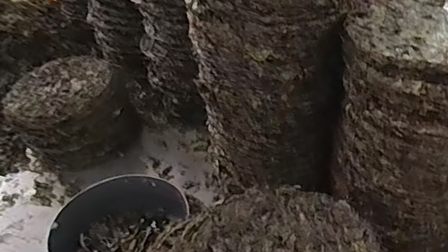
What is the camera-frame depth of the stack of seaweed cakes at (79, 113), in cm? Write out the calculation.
Edge pixels: (12, 128), (124, 75)
Physical span across the line of sight ≈ 23.6 cm
Span in the image = sqrt((124 - 12)^2 + (128 - 75)^2) = 124 px
Focal length ≈ 450 px
Distance from the camera = focal length * physical span / span in the image = 450 * 23.6 / 124 = 85.6 cm
